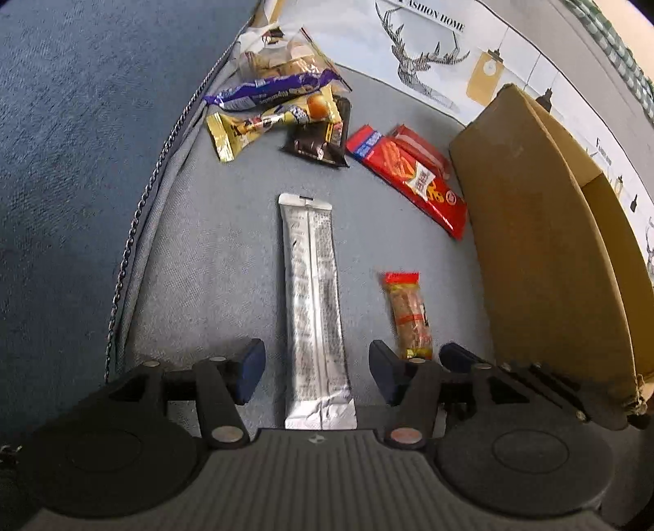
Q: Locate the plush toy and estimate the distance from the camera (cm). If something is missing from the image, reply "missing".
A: missing
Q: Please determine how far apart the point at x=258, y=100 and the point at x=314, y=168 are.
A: 8.4 cm
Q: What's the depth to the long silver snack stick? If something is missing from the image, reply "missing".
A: 18.6 cm
